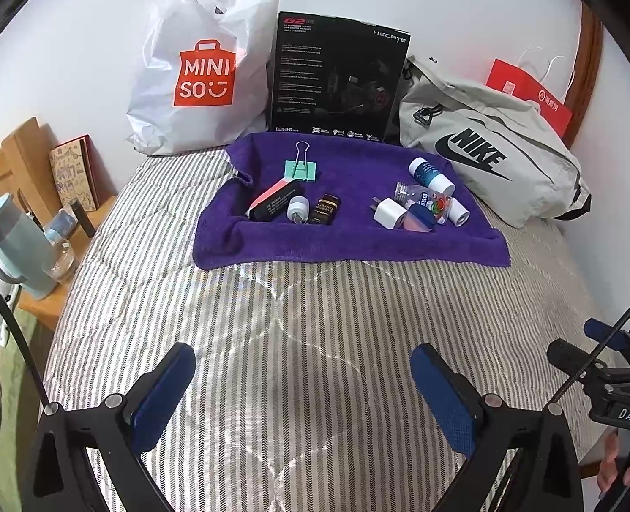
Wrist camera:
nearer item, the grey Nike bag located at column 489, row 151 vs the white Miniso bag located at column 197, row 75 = the white Miniso bag
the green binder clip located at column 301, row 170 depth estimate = 33.8 cm
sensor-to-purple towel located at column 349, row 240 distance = 24.9 cm
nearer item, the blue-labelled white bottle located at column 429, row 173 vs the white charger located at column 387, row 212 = the white charger
